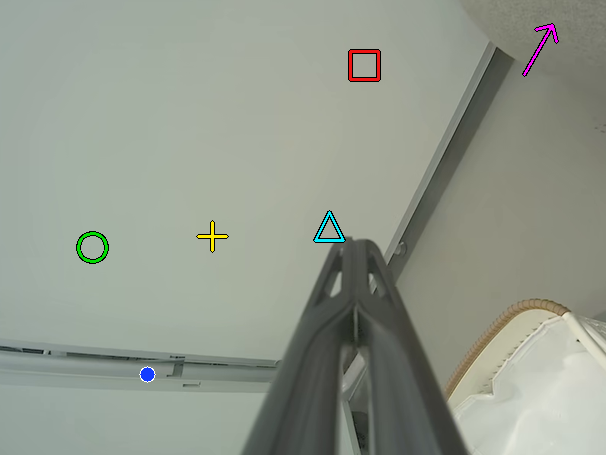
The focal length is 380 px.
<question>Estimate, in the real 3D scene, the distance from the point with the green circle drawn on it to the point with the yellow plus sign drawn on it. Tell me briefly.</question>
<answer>approx 22.3 centimeters</answer>
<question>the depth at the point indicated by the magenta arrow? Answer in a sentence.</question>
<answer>It's roughly 23.8 centimeters from the lens.</answer>
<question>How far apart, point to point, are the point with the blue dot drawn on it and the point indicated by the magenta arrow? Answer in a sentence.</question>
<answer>It's about 95.3 centimeters.</answer>
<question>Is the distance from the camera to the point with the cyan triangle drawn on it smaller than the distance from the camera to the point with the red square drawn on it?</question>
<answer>nope</answer>
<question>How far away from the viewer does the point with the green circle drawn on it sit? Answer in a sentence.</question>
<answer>I'd say 75.9 centimeters.</answer>
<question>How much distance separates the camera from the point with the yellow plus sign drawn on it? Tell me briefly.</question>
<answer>About 78.3 centimeters.</answer>
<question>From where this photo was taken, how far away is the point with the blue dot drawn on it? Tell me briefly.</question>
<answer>Roughly 88.3 centimeters from the viewpoint.</answer>
